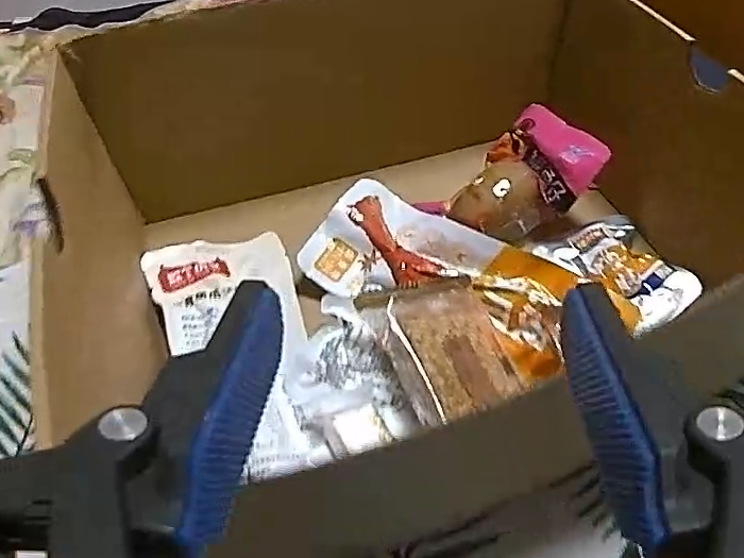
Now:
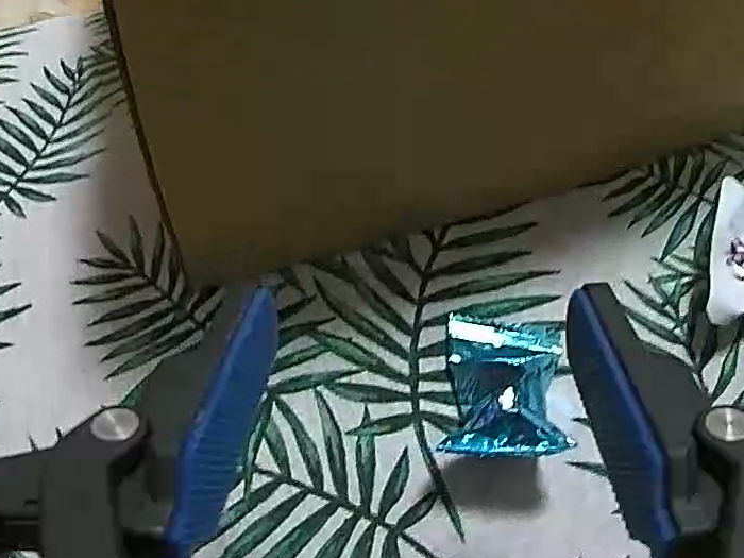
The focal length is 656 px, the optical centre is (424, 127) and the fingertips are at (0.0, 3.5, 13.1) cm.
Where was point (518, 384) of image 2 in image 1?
out of view
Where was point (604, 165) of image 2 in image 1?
[577, 456]
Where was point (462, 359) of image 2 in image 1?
out of view
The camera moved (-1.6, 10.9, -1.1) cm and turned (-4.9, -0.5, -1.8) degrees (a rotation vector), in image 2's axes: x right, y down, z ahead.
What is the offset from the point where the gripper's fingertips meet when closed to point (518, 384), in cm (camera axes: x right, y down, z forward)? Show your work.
In image 1: out of view, so can't triangulate
Depth by eye ≈ 17.4 cm
Right of the camera ≈ 2.6 cm
Down from the camera ≈ 7.3 cm
Offset = (right, down, depth) - fingertips = (2.6, 7.3, 17.4) - (0.0, 3.5, 13.1) = (2.6, 3.8, 4.3) cm
Would closing now pinch that exact spot? no
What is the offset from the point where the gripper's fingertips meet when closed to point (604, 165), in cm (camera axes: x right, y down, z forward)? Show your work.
In image 1: (577, 456)
Lens distortion: too large to triangulate
Depth by eye ≈ 26.3 cm
Right of the camera ≈ 7.4 cm
Down from the camera ≈ 1.6 cm
Offset = (right, down, depth) - fingertips = (7.4, 1.6, 26.3) - (0.0, 3.5, 13.1) = (7.4, -1.9, 13.2) cm
Would closing now pinch that exact spot? no
